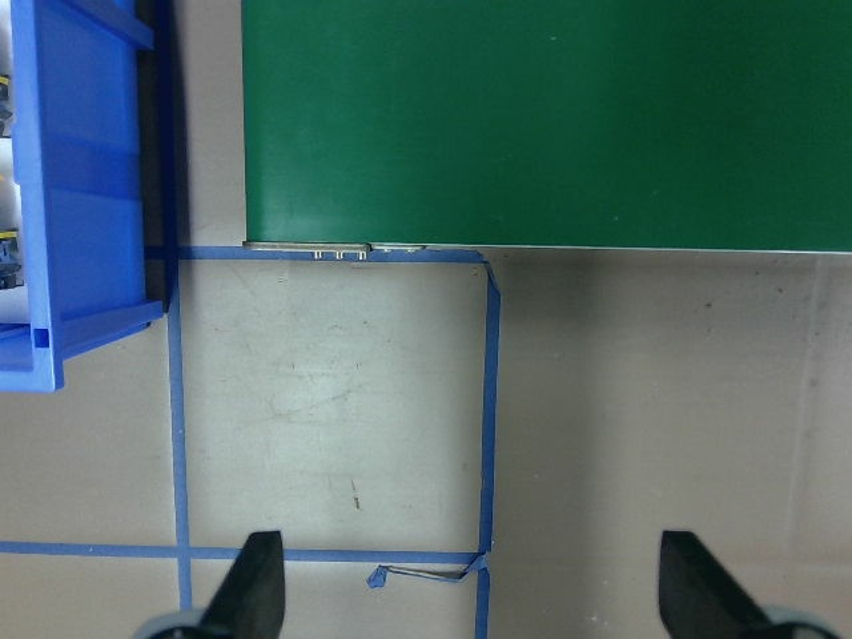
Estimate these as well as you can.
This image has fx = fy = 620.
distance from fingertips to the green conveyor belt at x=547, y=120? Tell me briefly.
I estimate 11.3 inches.
